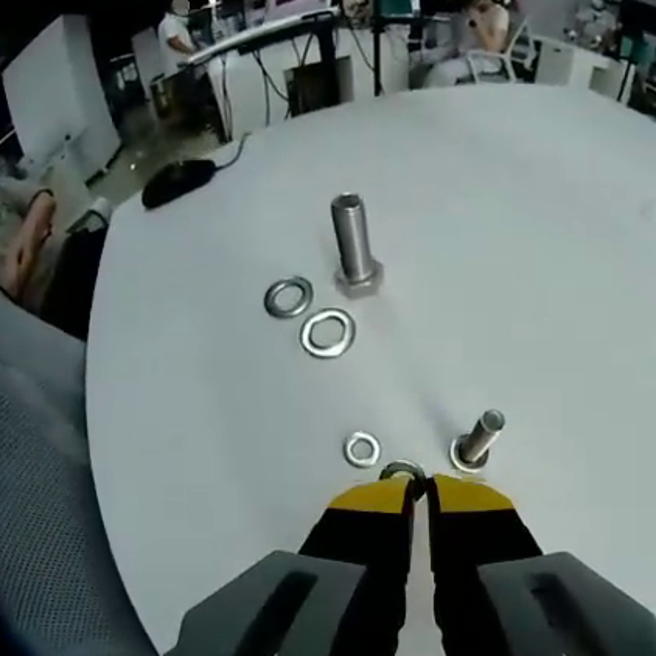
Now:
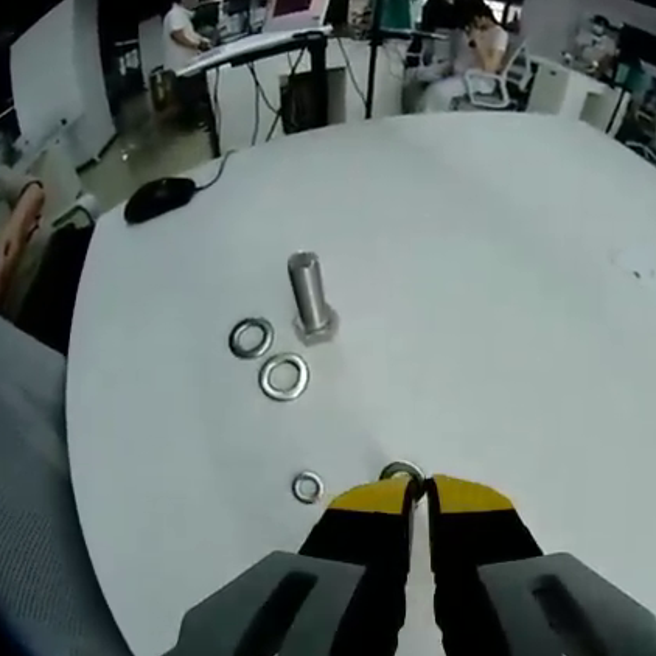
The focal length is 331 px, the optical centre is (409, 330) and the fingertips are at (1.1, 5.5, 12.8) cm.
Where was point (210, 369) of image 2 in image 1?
[244, 333]
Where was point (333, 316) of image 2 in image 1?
[378, 267]
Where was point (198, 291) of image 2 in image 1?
[226, 260]
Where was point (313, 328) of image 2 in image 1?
[357, 280]
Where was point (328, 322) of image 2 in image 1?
[373, 273]
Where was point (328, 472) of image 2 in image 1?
[384, 432]
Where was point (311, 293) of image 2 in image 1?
[356, 238]
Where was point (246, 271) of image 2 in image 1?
[277, 236]
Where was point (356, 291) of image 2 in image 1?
[398, 245]
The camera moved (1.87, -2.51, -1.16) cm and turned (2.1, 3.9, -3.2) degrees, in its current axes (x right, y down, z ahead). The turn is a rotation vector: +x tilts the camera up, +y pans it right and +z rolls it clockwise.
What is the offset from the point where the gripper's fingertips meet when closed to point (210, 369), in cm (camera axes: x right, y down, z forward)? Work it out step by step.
Match in image 1: (244, 333)
Lens distortion: too large to triangulate
Depth: about 20.7 cm
Right of the camera: about -14.4 cm
Down from the camera: about 2.8 cm
Offset = (right, down, depth) - fingertips = (-14.4, 2.8, 20.7) - (1.1, 5.5, 12.8) = (-15.5, -2.7, 7.9) cm
Is that point where the fingertips would close? no
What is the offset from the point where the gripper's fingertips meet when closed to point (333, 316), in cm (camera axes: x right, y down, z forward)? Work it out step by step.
Match in image 1: (378, 267)
Lens distortion: small
With the camera's turn undone = (378, 267) rotated by (-2.1, -3.9, 3.2) degrees = (359, 277)
Parallax in y = 277 - 316 = -39 px
Pixels from centre = 277 - 330 = -53 px
Depth = (focal length * move down - pixels from centre * move ahead) / parallax = (331 * (-2.51) - (-53) * (-1.16)) / (-39) = (-830.81 - 61.48) / (-39) = -892.29 / (-39) = 22.9 cm
Right of the camera = (x - centre x) * depth / focal length = (333 - 409) * 22.9 / 331 = -5.3 cm
Down from the camera = (y - centre y) * depth / focal length = (316 - 330) * 22.9 / 331 = -1.0 cm
Offset = (right, down, depth) - fingertips = (-5.3, -1.0, 22.9) - (1.1, 5.5, 12.8) = (-6.4, -6.5, 10.1) cm
Is that point where the fingertips would close? no
